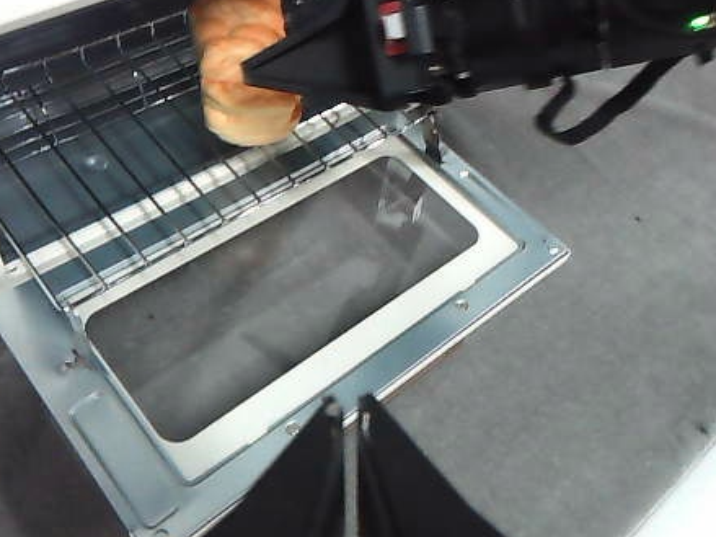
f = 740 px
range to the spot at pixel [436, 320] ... 40.6 centimeters
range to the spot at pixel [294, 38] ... 34.5 centimeters
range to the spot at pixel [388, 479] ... 9.1 centimeters
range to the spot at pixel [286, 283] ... 45.7 centimeters
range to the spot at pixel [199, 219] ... 42.7 centimeters
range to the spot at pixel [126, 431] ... 34.6 centimeters
